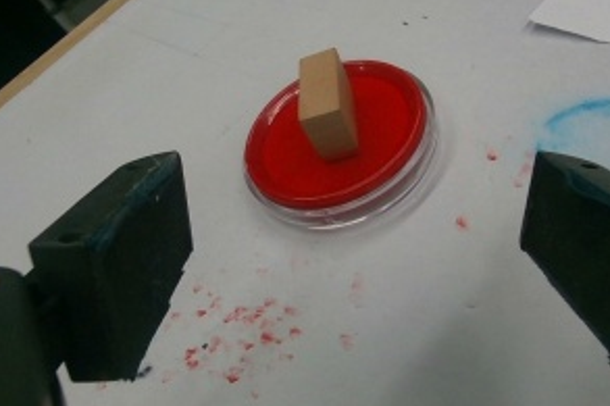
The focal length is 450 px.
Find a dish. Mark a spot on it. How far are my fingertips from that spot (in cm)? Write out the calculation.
Where the fingertips would meet: pixel (353, 189), depth ≈ 10.8 cm
Dish: pixel (419, 171), depth ≈ 16.6 cm
Ahead = object depth - fingertip depth = 16.6 - 10.8 = 5.8 cm
Right of the fingertips ≈ 2.7 cm
Down from the fingertips ≈ -0.9 cm
Distance = √(ahead² + right² + down²) = √(5.8² + 2.7² + (-0.9)²) = 6.5 cm
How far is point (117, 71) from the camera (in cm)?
31.1
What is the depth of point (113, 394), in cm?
16.2
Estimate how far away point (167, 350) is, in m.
0.165
